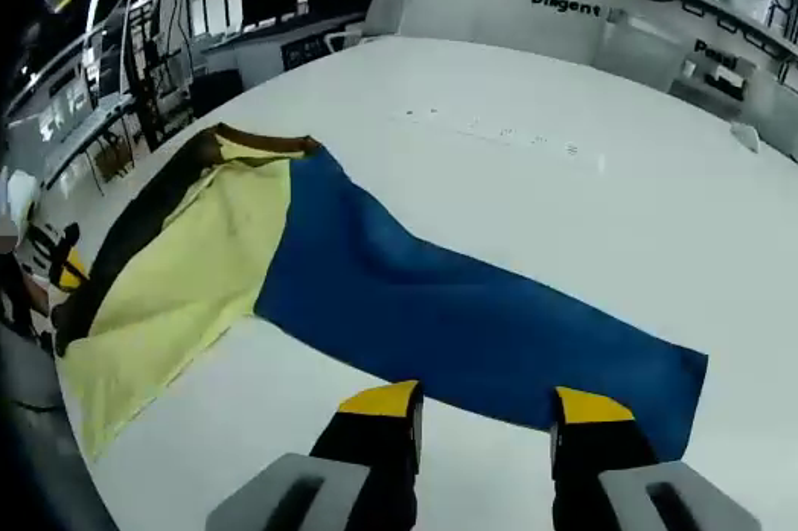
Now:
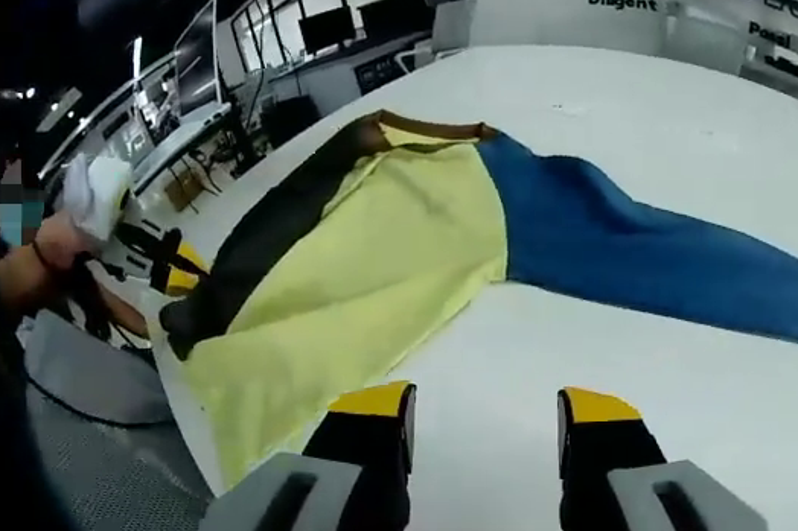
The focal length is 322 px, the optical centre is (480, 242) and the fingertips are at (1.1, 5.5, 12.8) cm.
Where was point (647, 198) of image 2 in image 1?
[441, 235]
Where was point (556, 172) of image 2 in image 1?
[342, 198]
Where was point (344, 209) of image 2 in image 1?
[177, 223]
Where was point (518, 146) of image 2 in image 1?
[332, 163]
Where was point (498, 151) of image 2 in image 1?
[312, 168]
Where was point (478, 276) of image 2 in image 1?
[232, 308]
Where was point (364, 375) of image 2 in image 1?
[154, 384]
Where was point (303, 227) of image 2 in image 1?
[144, 240]
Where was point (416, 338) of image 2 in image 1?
[184, 359]
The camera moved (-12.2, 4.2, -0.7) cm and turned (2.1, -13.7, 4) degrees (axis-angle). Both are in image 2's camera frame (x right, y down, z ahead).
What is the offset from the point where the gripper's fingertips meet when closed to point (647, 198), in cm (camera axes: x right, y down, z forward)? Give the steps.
In image 1: (441, 235)
Lens distortion: too large to triangulate
Estimated depth ~ 26.0 cm
Right of the camera ~ 15.1 cm
Down from the camera ~ -3.9 cm
From the fingertips = (right, down, depth) - fingertips = (15.1, -3.9, 26.0) - (1.1, 5.5, 12.8) = (14.0, -9.4, 13.2) cm
Is that point where the fingertips would close? no
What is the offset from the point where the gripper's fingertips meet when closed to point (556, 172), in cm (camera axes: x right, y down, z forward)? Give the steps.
In image 1: (342, 198)
Lens distortion: too large to triangulate
Estimated depth ~ 28.2 cm
Right of the camera ~ 6.9 cm
Down from the camera ~ -6.3 cm
From the fingertips = (right, down, depth) - fingertips = (6.9, -6.3, 28.2) - (1.1, 5.5, 12.8) = (5.8, -11.8, 15.4) cm
Is that point where the fingertips would close? no
